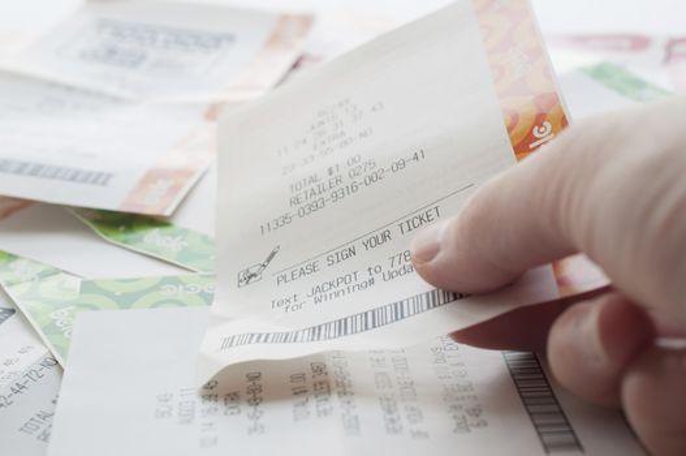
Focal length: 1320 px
The longest side of the barcode on ticket at [350, 321] is approximately 5 cm.
